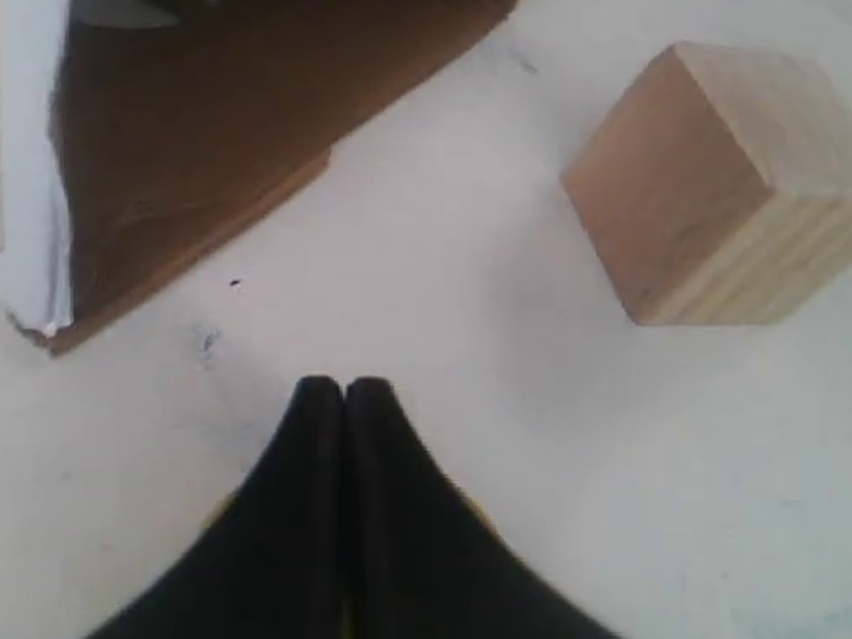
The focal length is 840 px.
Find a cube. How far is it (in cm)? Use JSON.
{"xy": [720, 185], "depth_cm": 21.8}
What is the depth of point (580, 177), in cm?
27.0
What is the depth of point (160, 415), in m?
0.18
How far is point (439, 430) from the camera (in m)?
0.20
